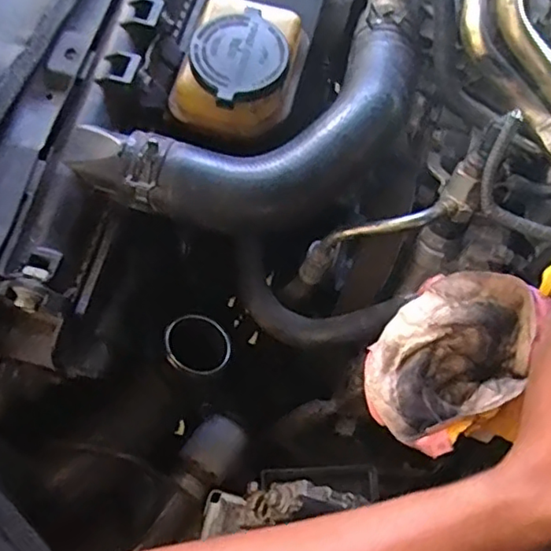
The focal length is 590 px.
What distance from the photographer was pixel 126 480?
17.94 inches

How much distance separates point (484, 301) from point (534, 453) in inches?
4.74

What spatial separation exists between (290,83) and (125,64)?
0.388 ft

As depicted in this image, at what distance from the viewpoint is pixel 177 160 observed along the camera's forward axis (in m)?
0.368

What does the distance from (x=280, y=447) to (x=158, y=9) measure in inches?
14.66

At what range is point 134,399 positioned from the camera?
0.466 m

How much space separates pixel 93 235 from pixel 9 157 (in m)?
0.072

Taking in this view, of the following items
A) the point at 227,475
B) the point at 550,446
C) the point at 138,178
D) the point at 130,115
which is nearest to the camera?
the point at 550,446

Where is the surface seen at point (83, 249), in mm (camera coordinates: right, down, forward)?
(-125, -17, 385)

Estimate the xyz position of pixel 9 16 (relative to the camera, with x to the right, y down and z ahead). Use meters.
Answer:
(-0.191, -0.187, 0.425)

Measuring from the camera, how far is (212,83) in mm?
388

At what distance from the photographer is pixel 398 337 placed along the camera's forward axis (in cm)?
36.9

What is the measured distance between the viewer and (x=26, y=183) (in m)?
0.377

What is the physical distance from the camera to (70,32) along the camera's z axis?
17.01 inches

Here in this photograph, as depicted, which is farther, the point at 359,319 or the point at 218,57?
the point at 359,319

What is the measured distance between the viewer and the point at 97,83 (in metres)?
0.401

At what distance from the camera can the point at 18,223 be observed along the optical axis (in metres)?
0.368

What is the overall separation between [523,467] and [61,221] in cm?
29.2

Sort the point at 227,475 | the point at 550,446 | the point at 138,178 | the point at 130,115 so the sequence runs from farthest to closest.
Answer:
the point at 227,475
the point at 130,115
the point at 138,178
the point at 550,446

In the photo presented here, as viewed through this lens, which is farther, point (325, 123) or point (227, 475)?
point (227, 475)

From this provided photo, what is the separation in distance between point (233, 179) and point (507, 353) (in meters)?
0.211

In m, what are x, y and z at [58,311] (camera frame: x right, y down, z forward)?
(-0.131, 0.022, 0.356)

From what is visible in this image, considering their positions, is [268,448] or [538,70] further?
[268,448]
